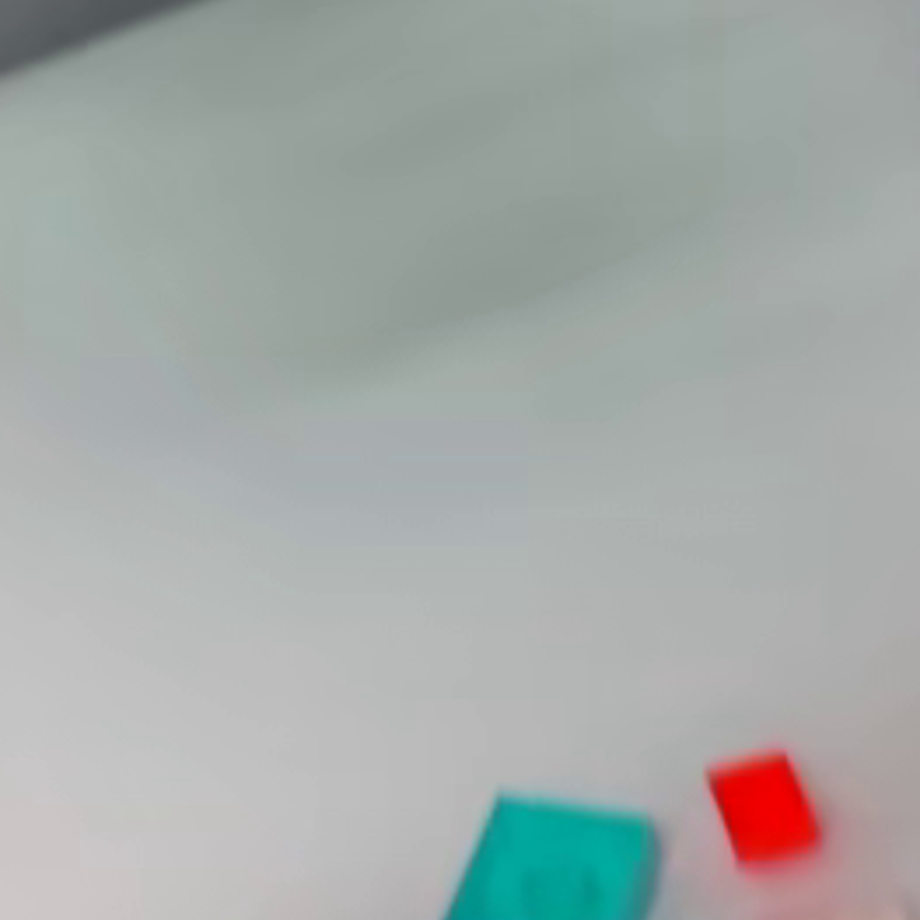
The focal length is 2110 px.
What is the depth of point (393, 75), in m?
0.675
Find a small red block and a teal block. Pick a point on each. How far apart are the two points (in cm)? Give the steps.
Small red block: pixel (767, 809), depth ≈ 37.8 cm
Teal block: pixel (557, 893), depth ≈ 37.9 cm
Difference across the image ≈ 4.0 cm
Depth difference = 37.9 - 37.8 = 0.1 cm
Distance = √(difference across the image² + depth difference²) = √(4.0² + 0.1²) = 4.0 cm
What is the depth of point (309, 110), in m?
0.672
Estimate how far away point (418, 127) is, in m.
0.641
